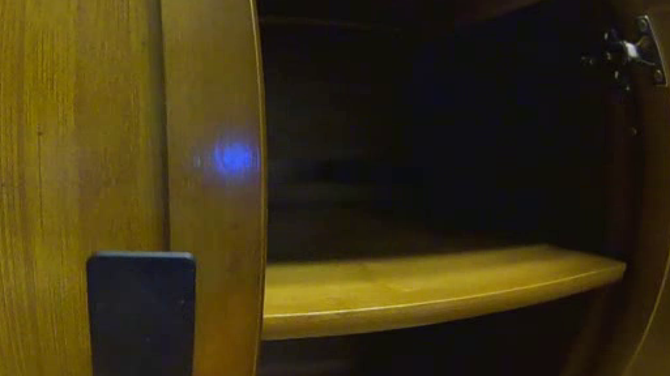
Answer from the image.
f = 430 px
Of the point at (220, 25) and the point at (276, 55), the shallower in depth is the point at (220, 25).
Given the point at (286, 131) and the point at (3, 233), the farther one from the lens is the point at (286, 131).
The distance from the camera to the point at (449, 169) is 46.4cm.
Between the point at (456, 294) and the point at (297, 316), the nearer to the camera turns out to be the point at (297, 316).
